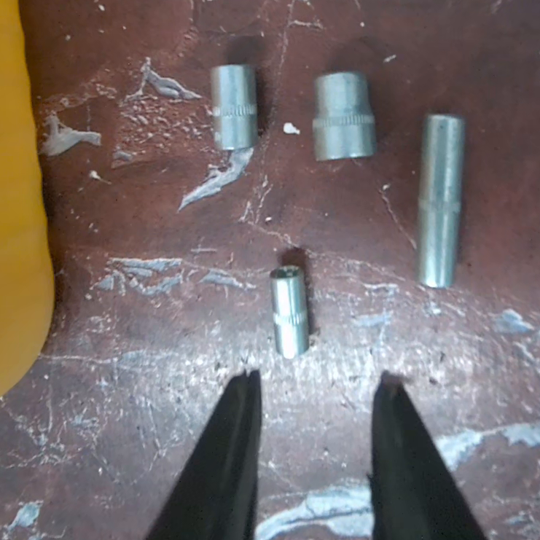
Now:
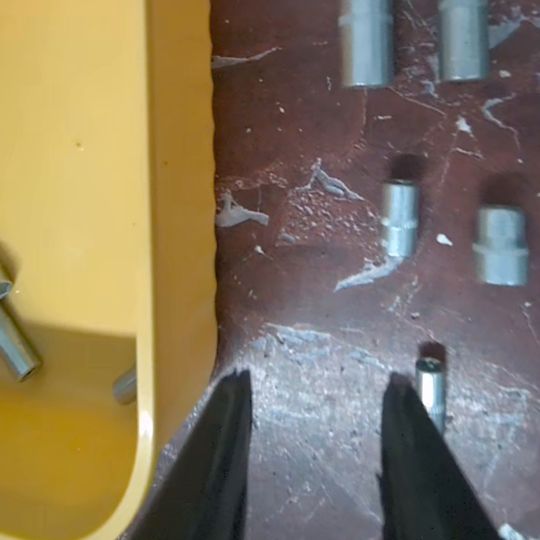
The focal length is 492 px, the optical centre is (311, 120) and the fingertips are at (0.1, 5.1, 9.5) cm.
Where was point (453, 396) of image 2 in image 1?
[318, 304]
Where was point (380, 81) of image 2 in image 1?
out of view
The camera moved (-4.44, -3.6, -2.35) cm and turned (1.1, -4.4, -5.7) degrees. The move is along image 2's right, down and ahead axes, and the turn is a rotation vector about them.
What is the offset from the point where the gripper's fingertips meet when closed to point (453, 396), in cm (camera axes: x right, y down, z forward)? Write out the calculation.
Match in image 1: (318, 304)
Lens distortion: small
Without the rotation = (318, 304) rotated by (-1.1, 4.4, 5.7) degrees = (337, 317)
Parallax in x = 337 − 453 = -116 px
Pixels from centre = 337 − 311 = 26 px
Depth = (focal length × move right − pixels from centre × move ahead) ÷ parallax = (492 × (-4.44) − 26 × (-2.35)) ÷ (-116) = (-2184.48 − (-61.1)) ÷ (-116) = -2123.38 ÷ (-116) = 18.3 cm
Right of the camera ≈ 5.3 cm
Down from the camera ≈ 9.6 cm
Offset = (right, down, depth) − fingertips = (5.3, 9.6, 18.3) − (0.1, 5.1, 9.5) = (5.2, 4.5, 8.8) cm
Between the fingers? no
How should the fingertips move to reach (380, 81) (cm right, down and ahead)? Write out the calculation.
Match in image 1: out of view, so can't triangulate
Depth by eye ≈ 17.3 cm
Right of the camera = (x − centre x) × depth ÷ focal length = (380 − 311) × 17.3 ÷ 492 = 2.4 cm
Down from the camera = (y − centre y) × depth ÷ focal length = (81 − 120) × 17.3 ÷ 492 = -1.4 cm
Offset = (right, down, depth) − fingertips = (2.4, -1.4, 17.3) − (0.1, 5.1, 9.5) = (2.3, -6.5, 7.8) cm
Between the fingers? no
